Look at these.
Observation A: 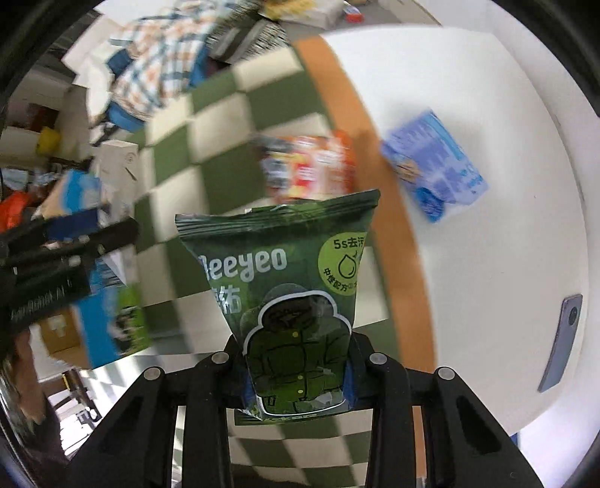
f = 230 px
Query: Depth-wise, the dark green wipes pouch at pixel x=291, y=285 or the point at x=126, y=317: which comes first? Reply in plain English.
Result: That would be the dark green wipes pouch at pixel x=291, y=285.
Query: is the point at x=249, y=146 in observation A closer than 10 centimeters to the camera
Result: no
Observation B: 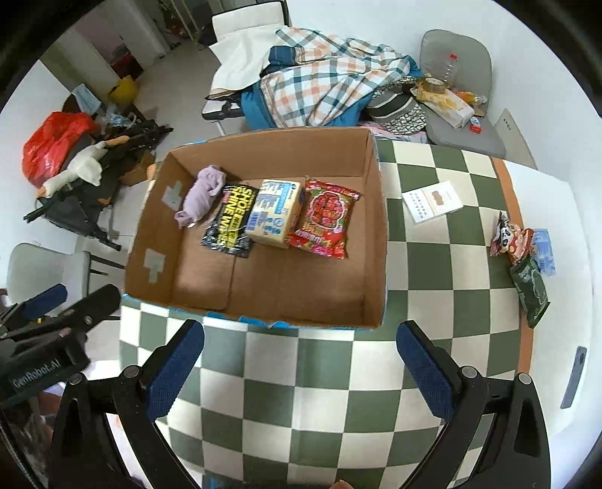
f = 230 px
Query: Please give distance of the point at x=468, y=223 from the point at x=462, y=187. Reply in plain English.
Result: ~7.3 centimeters
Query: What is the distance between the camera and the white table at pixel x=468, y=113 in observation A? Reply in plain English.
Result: The camera is 17.5 centimeters from the white table at pixel x=468, y=113 in observation A.
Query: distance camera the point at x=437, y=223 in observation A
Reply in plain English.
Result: It's about 19.5 centimeters away.
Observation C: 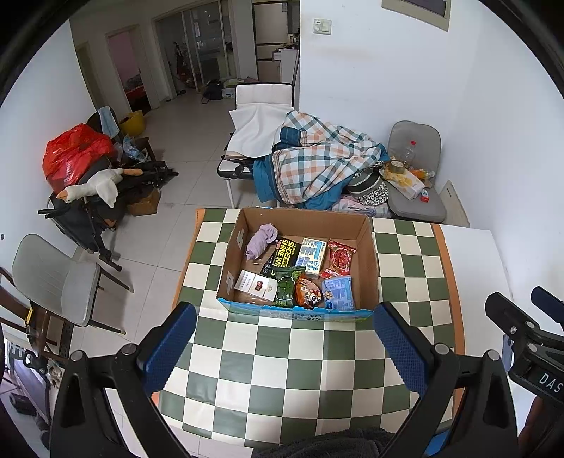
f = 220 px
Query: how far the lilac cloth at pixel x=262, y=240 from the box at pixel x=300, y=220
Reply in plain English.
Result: That's roughly 11.1 centimeters.
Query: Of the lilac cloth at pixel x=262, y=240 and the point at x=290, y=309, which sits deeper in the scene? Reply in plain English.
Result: Farther: the lilac cloth at pixel x=262, y=240
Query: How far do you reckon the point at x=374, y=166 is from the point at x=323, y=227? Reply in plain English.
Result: Just about 75.7 centimeters.
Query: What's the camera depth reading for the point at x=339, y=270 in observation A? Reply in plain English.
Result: That's 7.9 centimeters.
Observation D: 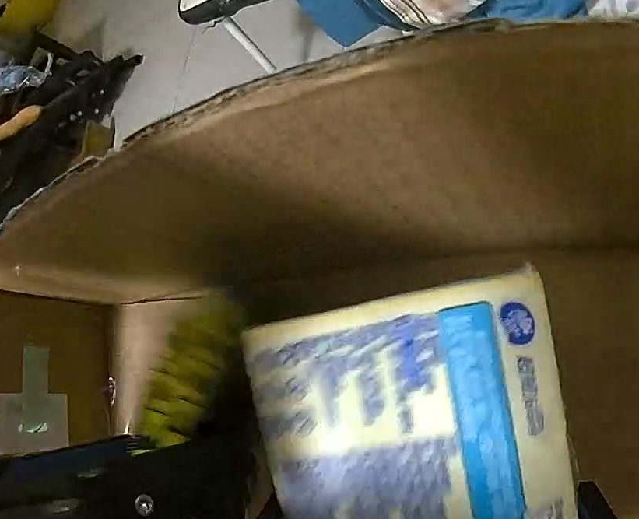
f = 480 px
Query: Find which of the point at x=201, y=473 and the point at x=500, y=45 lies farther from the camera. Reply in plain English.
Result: My answer is the point at x=201, y=473.
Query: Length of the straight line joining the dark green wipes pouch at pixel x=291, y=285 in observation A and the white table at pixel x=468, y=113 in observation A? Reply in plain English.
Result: 28.6 centimeters or so.
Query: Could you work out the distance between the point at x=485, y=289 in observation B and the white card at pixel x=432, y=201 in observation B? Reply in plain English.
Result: Around 17.2 centimeters, point to point.
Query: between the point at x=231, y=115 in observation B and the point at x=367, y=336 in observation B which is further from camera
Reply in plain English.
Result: That would be the point at x=231, y=115 in observation B.
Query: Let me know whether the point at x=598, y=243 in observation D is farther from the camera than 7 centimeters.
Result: yes
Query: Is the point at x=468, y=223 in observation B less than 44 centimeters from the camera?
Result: yes
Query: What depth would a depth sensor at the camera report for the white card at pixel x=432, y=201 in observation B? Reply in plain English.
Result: Around 32.5 centimeters.
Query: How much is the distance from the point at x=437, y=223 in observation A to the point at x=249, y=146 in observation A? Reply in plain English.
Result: That's roughly 21.0 centimeters.
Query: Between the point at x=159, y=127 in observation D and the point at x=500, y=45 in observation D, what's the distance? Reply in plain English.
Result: About 7.0 centimeters.
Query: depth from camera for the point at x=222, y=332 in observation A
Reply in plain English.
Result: I'd say 24.5 centimeters.
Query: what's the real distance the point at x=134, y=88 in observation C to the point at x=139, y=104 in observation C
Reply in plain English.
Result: ~63.9 centimeters
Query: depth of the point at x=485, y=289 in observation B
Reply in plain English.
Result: The camera is 28.3 centimeters from the point at x=485, y=289 in observation B.
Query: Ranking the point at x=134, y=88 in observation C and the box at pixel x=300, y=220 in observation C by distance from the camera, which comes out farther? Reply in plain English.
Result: I think the point at x=134, y=88 in observation C.
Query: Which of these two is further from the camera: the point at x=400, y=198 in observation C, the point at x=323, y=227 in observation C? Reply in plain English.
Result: It's the point at x=400, y=198 in observation C.
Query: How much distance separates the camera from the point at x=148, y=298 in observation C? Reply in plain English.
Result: Roughly 123.0 centimeters from the viewpoint.
